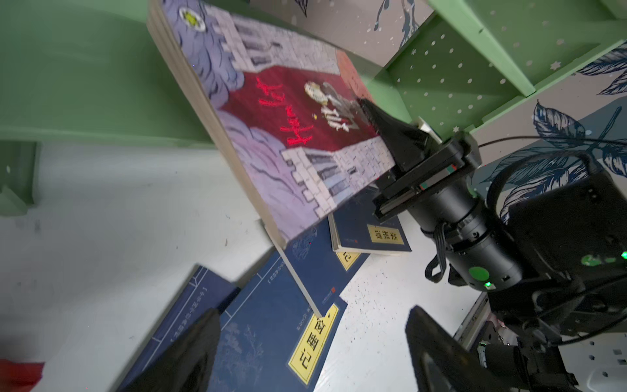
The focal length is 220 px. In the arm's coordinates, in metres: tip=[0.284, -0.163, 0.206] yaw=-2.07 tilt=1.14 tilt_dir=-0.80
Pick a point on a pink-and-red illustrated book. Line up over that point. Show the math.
Pink-and-red illustrated book: pixel (288, 118)
Spot straight below the gripper: (214, 334)
Offset right in the picture ≈ -0.024 m (as if seen from straight overhead; perspective puts the point's pixel right of the landing spot)
Offset up in the picture ≈ 0.095 m
Picture right, in the arm's axes = (cos(yaw), sin(yaw)) = (cos(-2.07), sin(-2.07)) = (-0.479, -0.878)
Picture up, in the arm's axes = (-sin(yaw), cos(yaw)) = (0.878, -0.479)
Move = offset right × picture right + offset up × picture up = -0.024 × (-0.479, -0.878) + 0.095 × (0.878, -0.479) = (0.095, -0.024) m
New position = tip + move = (0.284, -0.163) + (0.095, -0.024) = (0.379, -0.187) m
Distance to move = √(0.095² + (-0.024)²) = 0.098 m
Lined up before moving (within 0.02 m)? 0.098 ≥ 0.02, so no
